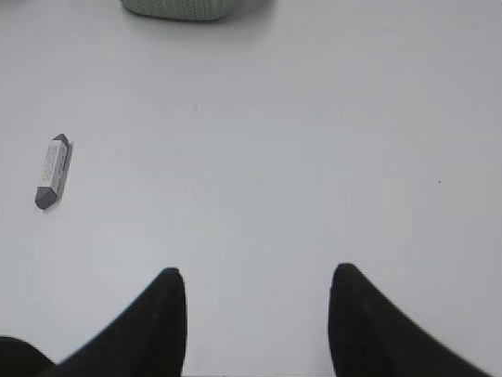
Lateral shift needed to align the end effector with the eraser in millimeters? left by 158
Give the along-axis distance from the fingertip plane to the eraser. Give it in millimeters. Leave out the unit. 232
